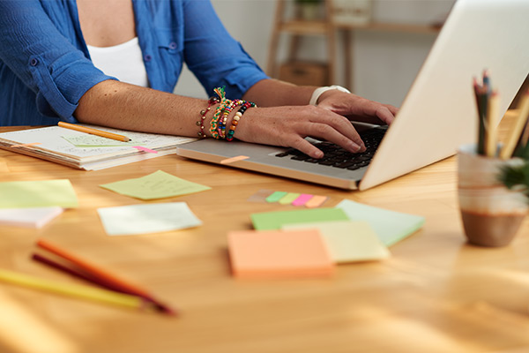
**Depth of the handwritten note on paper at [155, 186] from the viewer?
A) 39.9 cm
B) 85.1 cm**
B

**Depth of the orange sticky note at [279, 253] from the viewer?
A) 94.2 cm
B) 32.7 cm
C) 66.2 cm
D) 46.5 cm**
C

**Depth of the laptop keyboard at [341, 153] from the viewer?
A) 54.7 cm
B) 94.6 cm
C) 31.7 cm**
B

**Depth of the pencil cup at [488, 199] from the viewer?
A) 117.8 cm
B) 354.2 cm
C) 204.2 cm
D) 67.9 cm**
D

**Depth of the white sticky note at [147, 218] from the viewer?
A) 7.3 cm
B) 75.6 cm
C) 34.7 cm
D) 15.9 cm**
B

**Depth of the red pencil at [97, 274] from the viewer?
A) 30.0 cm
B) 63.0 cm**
B

